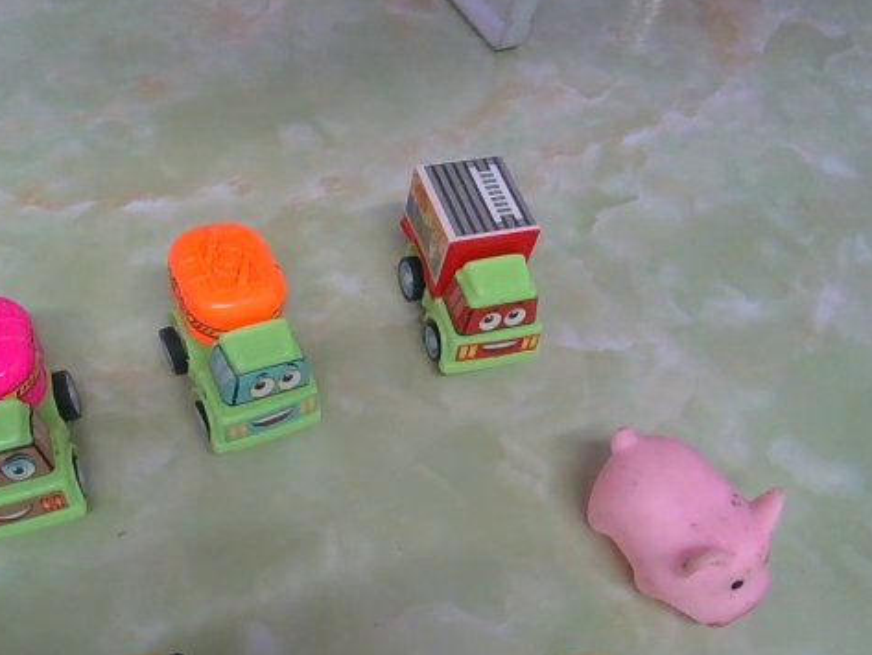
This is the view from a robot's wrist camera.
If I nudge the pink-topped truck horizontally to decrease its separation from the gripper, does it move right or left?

right

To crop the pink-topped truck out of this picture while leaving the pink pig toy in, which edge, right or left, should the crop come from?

left

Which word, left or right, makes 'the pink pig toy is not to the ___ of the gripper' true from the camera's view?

left

